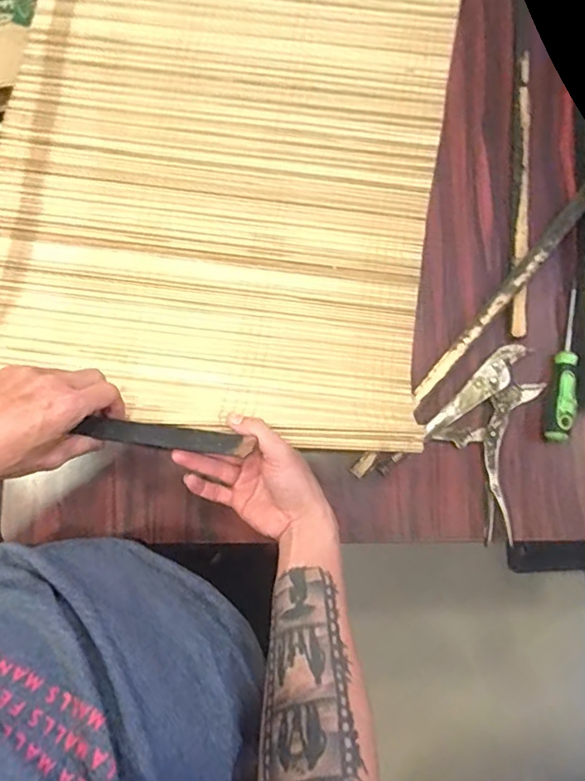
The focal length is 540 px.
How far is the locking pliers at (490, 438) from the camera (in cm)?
59.9
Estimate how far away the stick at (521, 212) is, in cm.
64.7
